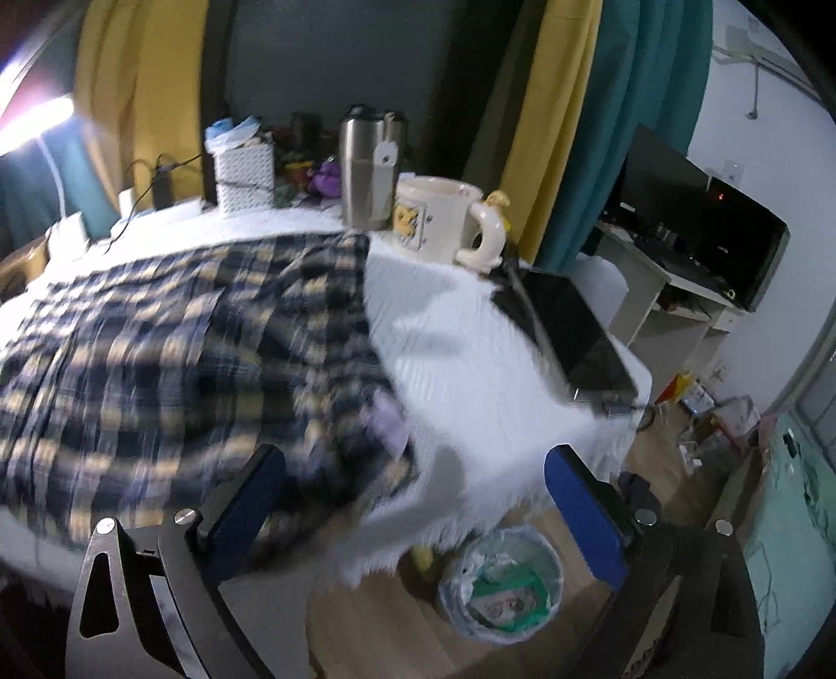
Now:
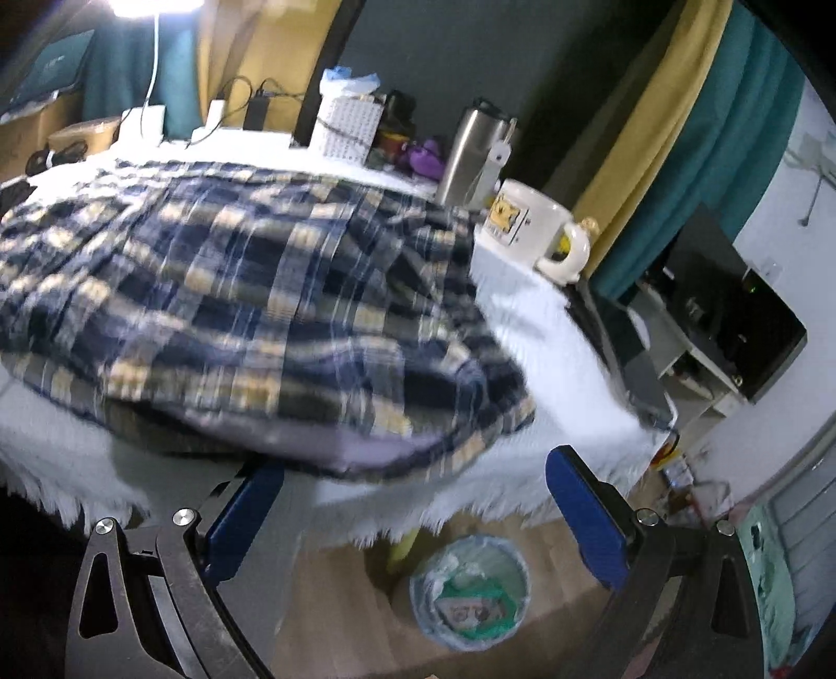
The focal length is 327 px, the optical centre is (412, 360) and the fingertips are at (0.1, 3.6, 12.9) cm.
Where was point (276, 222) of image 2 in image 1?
[152, 341]
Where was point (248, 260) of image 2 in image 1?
[139, 387]
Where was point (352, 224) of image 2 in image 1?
[216, 316]
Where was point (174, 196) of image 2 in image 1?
[80, 338]
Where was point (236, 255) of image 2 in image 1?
[130, 384]
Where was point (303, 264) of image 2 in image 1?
[177, 377]
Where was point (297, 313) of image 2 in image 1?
[186, 423]
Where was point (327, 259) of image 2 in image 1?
[194, 366]
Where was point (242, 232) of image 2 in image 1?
[127, 363]
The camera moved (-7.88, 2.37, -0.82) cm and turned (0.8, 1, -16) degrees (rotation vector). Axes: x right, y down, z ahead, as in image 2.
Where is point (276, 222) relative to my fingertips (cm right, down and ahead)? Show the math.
Same point in image 1: (152, 341)
Lens distortion: too large to triangulate
Estimated depth ≈ 14.9 cm
Right of the camera ≈ -7.1 cm
Down from the camera ≈ -7.2 cm
From the fingertips = (right, down, depth) − fingertips = (-7.1, -7.2, 14.9) − (0.1, 3.6, 12.9) = (-7.2, -10.8, 2.0) cm
Would closing now pinch that exact spot? no
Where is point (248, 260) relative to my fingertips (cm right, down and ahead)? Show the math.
Same point in image 1: (139, 387)
Lens distortion: too large to triangulate
Estimated depth ≈ 13.7 cm
Right of the camera ≈ -7.8 cm
Down from the camera ≈ -4.8 cm
From the fingertips = (right, down, depth) − fingertips = (-7.8, -4.8, 13.7) − (0.1, 3.6, 12.9) = (-7.9, -8.4, 0.8) cm
Would closing now pinch that exact spot? no
